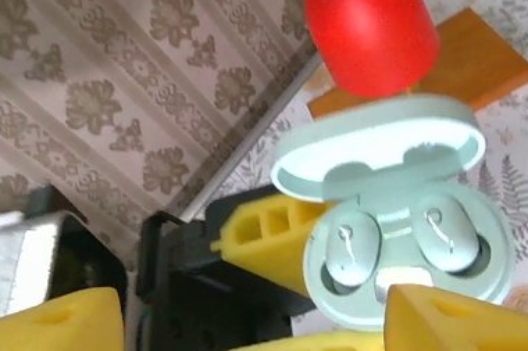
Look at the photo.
The red goblet at (361, 24) lies to the gripper's right.
Along where the gripper points, the separation between its tips and the red goblet at (361, 24) is 26 cm.
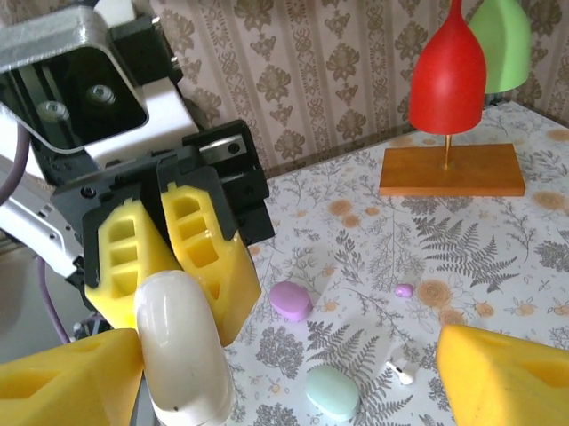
The whitish bud at (400, 371) lies to the gripper's right.
Along where the gripper points, the separation between its tips and the tiny lilac bud at (404, 290) is 28 cm.
